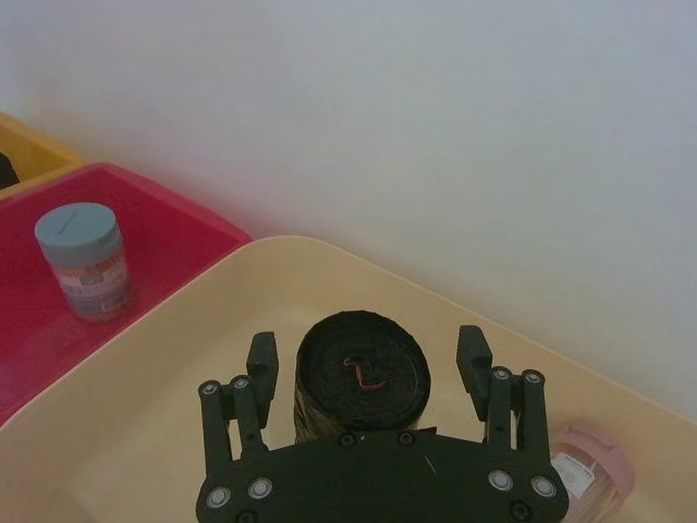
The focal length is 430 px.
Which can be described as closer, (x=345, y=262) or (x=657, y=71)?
(x=657, y=71)

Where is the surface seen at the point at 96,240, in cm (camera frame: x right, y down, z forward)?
(-16.9, -1.4, 28.3)

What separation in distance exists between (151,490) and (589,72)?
32.4 cm

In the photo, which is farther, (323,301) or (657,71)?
(323,301)

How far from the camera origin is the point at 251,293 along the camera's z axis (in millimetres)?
329

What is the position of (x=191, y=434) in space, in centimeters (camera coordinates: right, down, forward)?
(-10.4, 11.3, 27.8)

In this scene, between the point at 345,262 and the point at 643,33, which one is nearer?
the point at 643,33

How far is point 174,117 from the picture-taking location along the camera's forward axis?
353mm

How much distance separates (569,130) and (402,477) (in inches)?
7.50

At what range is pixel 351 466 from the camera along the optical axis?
4.24 inches

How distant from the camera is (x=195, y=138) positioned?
35.5 centimetres

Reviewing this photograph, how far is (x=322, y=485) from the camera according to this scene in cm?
10.3

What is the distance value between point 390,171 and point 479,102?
2.83 inches

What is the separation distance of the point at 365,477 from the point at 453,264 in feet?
0.675

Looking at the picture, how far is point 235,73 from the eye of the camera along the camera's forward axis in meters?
0.301

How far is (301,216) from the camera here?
0.342 metres

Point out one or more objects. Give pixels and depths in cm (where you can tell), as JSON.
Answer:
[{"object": "garbage bag", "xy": [362, 372]}, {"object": "pink-lidded jar", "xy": [588, 463], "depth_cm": 25.7}]

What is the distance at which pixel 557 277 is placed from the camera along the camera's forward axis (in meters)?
0.259
